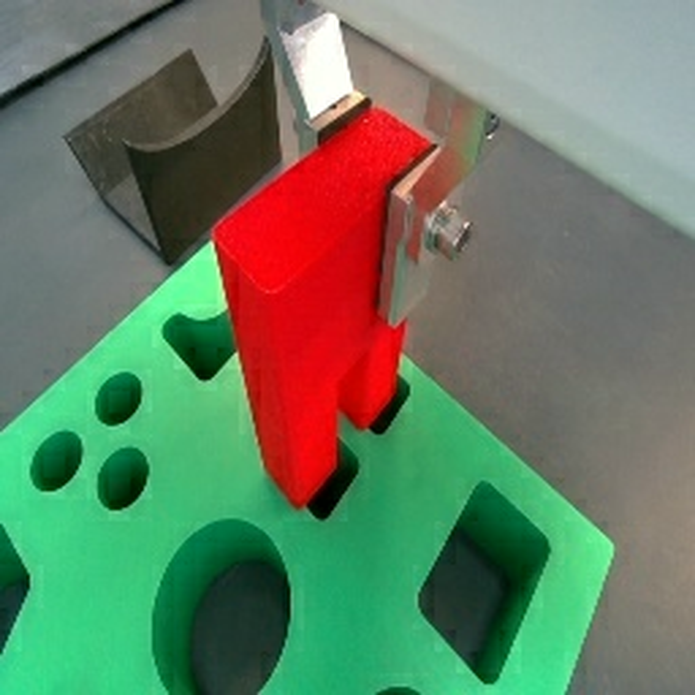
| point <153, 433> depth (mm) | 192 |
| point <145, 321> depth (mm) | 219 |
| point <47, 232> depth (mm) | 313 |
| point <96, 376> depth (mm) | 204 |
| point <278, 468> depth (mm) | 165 |
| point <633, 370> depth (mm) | 270 |
